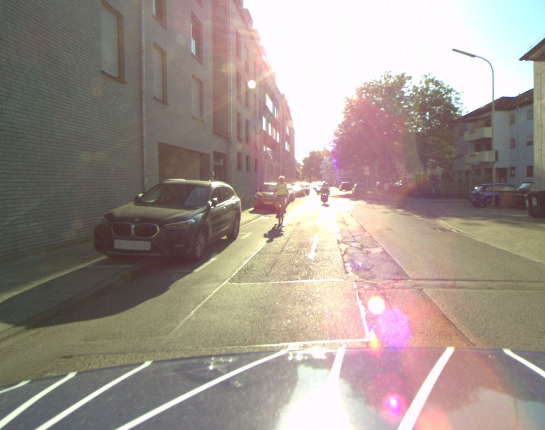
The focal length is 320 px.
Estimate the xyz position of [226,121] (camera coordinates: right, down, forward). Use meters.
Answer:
(-2.63, -5.95, 20.95)

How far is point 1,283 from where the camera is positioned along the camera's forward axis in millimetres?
6468

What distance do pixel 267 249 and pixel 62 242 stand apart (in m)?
4.54

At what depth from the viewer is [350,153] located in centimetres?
4632

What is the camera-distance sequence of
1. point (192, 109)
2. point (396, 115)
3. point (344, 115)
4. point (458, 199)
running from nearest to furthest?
point (192, 109), point (458, 199), point (396, 115), point (344, 115)

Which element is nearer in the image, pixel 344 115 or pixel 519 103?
pixel 519 103

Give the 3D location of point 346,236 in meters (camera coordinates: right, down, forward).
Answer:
(2.37, 0.65, 9.80)

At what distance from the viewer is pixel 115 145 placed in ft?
33.7

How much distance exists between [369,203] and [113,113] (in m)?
17.4

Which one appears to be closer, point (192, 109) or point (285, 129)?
point (192, 109)

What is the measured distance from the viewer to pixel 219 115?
21.0 meters

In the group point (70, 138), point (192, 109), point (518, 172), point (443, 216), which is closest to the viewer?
point (70, 138)

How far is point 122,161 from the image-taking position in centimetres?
1064

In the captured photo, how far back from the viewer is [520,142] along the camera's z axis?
1167 inches

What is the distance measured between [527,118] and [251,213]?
3118 cm

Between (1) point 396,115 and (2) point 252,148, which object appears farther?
(1) point 396,115

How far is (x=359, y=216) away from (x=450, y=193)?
14.4m

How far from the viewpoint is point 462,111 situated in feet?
143

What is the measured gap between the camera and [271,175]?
3766cm

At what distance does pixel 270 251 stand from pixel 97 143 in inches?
214

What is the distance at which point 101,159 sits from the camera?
9.78 m

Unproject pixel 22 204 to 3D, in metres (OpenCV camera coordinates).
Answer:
(-4.74, -0.27, 7.61)

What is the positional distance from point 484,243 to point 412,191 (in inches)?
919
